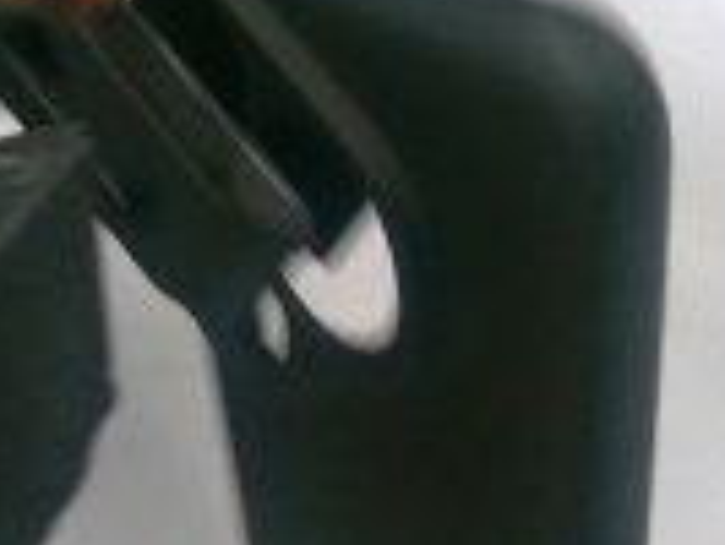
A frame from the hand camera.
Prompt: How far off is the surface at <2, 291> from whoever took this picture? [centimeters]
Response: Measured from the camera, the surface at <2, 291> is 8 cm away.

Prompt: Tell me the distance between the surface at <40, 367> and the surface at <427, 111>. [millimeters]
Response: distance from the surface at <40, 367> to the surface at <427, 111> is roughly 62 mm

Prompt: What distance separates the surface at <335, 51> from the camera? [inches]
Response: The depth of the surface at <335, 51> is 6 in.

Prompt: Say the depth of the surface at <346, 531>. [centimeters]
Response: The estimated depth of the surface at <346, 531> from the camera is 19 cm.

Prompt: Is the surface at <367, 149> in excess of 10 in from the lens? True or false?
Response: false

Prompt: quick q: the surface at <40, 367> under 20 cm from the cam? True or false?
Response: true

